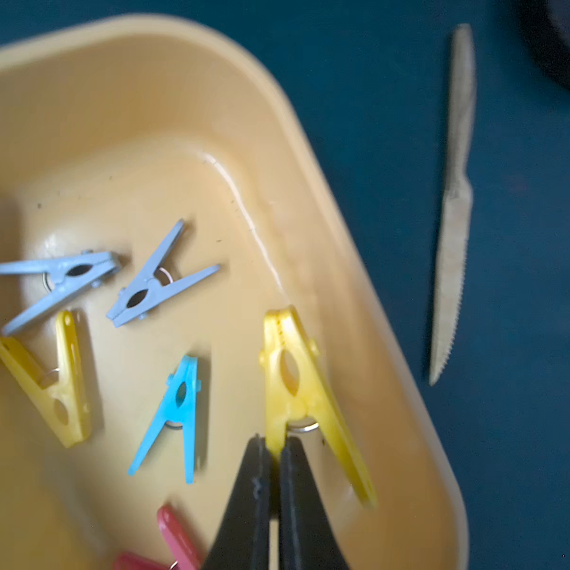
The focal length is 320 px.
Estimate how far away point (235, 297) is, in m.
0.18
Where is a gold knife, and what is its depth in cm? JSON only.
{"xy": [461, 99], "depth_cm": 22.5}
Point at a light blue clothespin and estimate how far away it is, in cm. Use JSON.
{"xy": [176, 410], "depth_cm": 16.3}
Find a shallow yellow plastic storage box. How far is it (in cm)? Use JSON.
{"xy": [50, 147], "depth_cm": 14.1}
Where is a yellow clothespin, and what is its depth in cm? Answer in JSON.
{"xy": [300, 398], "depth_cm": 9.1}
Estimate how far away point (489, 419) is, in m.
0.21
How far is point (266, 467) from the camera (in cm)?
8.1
